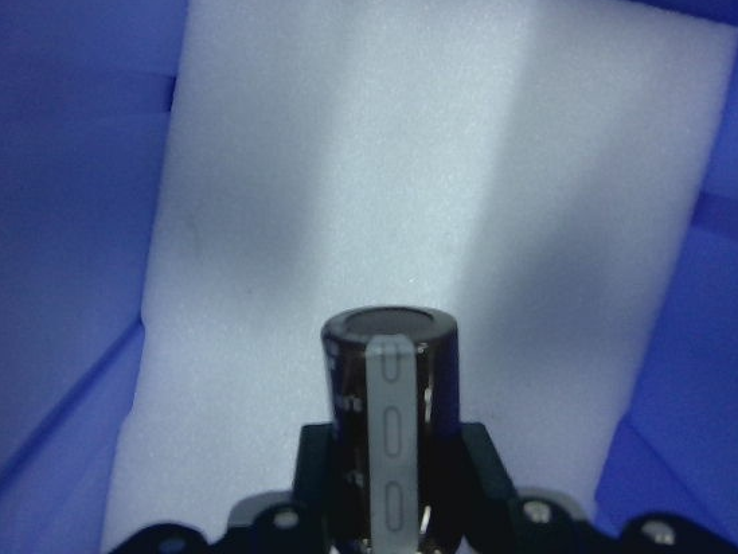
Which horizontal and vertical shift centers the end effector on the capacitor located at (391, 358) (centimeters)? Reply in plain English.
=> Roughly 0.2 centimetres left and 3.4 centimetres up.
